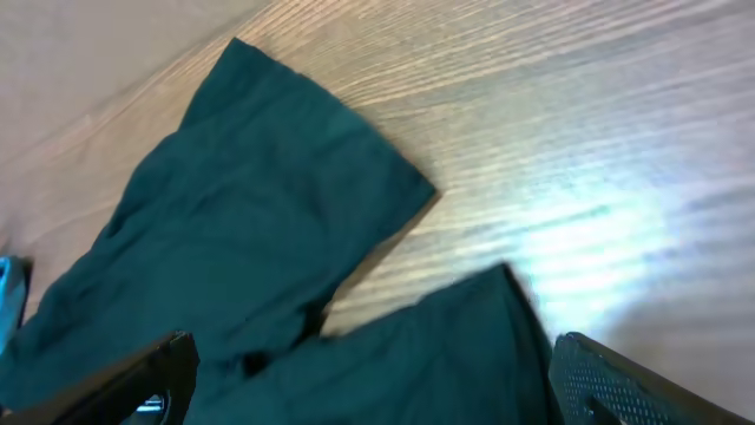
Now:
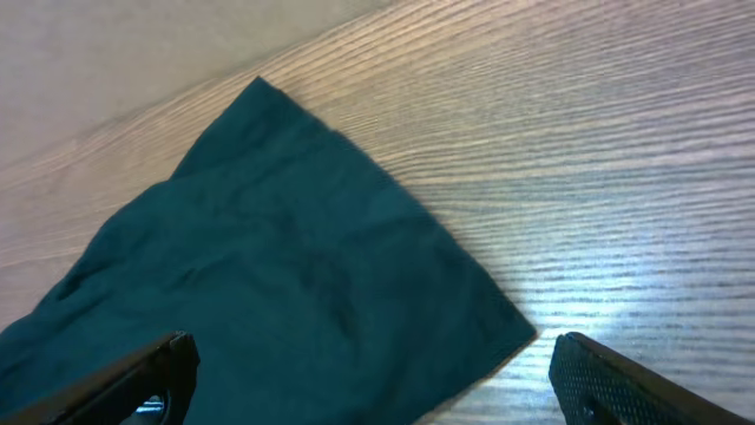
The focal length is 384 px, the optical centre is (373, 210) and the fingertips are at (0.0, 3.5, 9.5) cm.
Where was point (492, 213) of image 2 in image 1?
[413, 117]
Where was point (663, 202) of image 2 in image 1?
[520, 92]
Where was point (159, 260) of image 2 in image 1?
[181, 193]
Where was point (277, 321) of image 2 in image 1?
[270, 220]
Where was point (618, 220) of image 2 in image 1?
[493, 108]
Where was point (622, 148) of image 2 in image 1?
[495, 57]
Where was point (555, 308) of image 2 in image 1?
[452, 175]
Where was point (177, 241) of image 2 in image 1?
[192, 177]
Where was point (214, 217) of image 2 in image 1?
[216, 155]
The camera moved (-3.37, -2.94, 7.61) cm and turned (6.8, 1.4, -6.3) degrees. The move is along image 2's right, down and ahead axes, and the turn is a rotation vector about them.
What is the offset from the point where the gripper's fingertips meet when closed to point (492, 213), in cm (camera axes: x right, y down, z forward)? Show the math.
In image 1: (413, 117)
Lens distortion: small
With the camera's turn undone = (413, 117) rotated by (-6.8, -1.4, 6.3) degrees = (410, 168)
Shift in x = 410 - 492 = -82 px
Pixels from centre = 410 - 373 = 37 px
Depth = (focal length * move right - pixels from centre * move ahead) / shift = (384 * (-3.37) - 37 * 7.61) / (-82) = (-1294.08 - 281.57) / (-82) = -1575.65 / (-82) = 19.2 cm
Right of the camera = (x - centre x) * depth / focal length = (492 - 373) * 19.2 / 384 = 5.9 cm
Down from the camera = (y - centre y) * depth / focal length = (213 - 210) * 19.2 / 384 = 0.1 cm
Offset = (right, down, depth) - fingertips = (5.9, 0.1, 19.2) - (0.0, 3.5, 9.5) = (5.9, -3.4, 9.7) cm
Is that point where the fingertips would close? no
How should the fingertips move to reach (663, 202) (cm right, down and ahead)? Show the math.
In image 1: (520, 92)
Lens distortion: small
With the camera's turn undone = (520, 92) rotated by (-6.8, -1.4, 6.3) degrees = (515, 157)
Shift in x = 515 - 663 = -148 px
Pixels from centre = 515 - 373 = 142 px
Depth = (focal length * move right - pixels from centre * move ahead) / shift = (384 * (-3.37) - 142 * 7.61) / (-148) = (-1294.08 - 1080.62) / (-148) = -2374.7 / (-148) = 16.0 cm
Right of the camera = (x - centre x) * depth / focal length = (663 - 373) * 16.0 / 384 = 12.1 cm
Down from the camera = (y - centre y) * depth / focal length = (202 - 210) * 16.0 / 384 = -0.3 cm
Offset = (right, down, depth) - fingertips = (12.1, -0.3, 16.0) - (0.0, 3.5, 9.5) = (12.1, -3.8, 6.5) cm
Is that point where the fingertips would close? no
